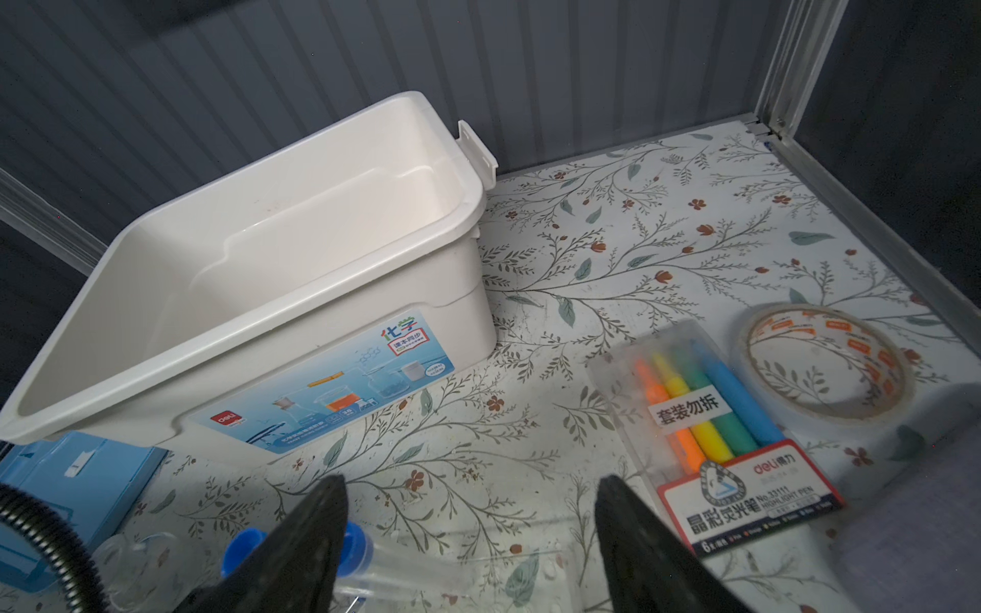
Would shoving the tape roll rightward bring it closer to the middle of the picture?
no
Camera's-eye view: which sideways move, right or left, would carry the gripper clear of the tape roll?
left
